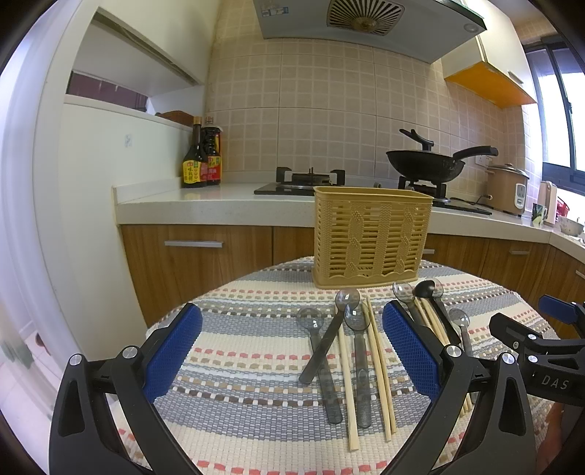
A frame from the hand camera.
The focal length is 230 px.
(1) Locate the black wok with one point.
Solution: x=428, y=164
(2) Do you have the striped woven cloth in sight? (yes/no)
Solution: yes
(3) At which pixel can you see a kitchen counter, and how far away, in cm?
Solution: x=205, y=205, 42.3 cm
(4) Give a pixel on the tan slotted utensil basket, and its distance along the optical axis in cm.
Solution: x=371, y=238, 30.9 cm
